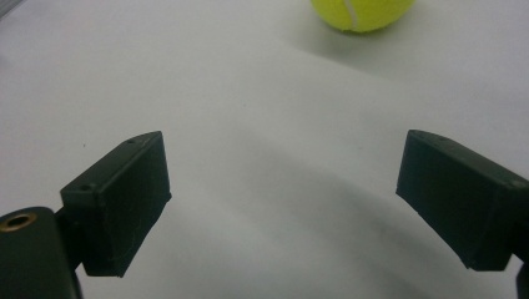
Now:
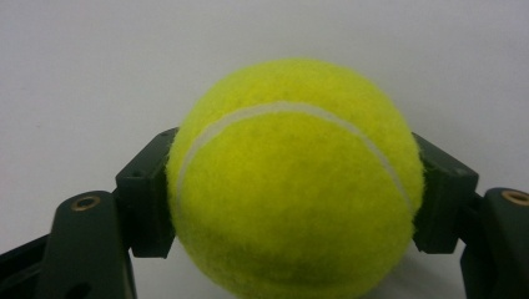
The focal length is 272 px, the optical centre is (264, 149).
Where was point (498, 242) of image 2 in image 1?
on the gripper
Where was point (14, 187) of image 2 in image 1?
[155, 36]
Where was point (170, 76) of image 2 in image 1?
out of view
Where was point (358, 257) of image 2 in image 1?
out of view
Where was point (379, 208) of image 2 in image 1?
out of view
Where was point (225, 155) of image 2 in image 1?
out of view
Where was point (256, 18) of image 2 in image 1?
out of view
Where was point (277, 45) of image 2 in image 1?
out of view
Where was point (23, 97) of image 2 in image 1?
out of view
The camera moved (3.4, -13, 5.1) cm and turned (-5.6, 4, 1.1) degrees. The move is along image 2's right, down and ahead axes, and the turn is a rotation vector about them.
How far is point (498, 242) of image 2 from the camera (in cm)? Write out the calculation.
Match in image 1: it moves with the camera, so can't triangulate
Depth by eye ≈ 5.7 cm
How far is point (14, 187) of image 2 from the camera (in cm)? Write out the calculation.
Match in image 1: (155, 36)
Lens distortion: small
Corrected for the turn = (155, 36) rotated by (5.6, -4, -1.1) degrees = (124, 2)
Disparity in y = 2 - 187 = -185 px
Pixels from centre = 2 - 149 = -147 px
Depth = (focal length × move down - pixels from centre × move ahead) / disparity = (272 × (-13) - (-147) × 5.1) / (-185) = (-3536 - (-749.7)) / (-185) = -2786.3 / (-185) = 15.1 cm
